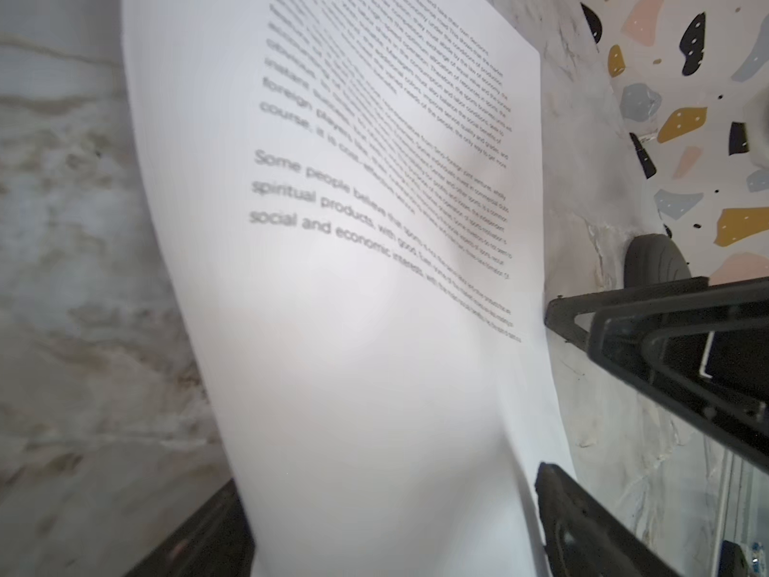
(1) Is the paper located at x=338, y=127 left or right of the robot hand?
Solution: left
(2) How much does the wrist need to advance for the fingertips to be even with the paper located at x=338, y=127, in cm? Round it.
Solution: 7
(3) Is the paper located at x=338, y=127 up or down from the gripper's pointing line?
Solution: up
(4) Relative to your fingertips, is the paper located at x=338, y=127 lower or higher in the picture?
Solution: higher
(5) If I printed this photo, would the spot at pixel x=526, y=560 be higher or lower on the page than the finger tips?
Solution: lower
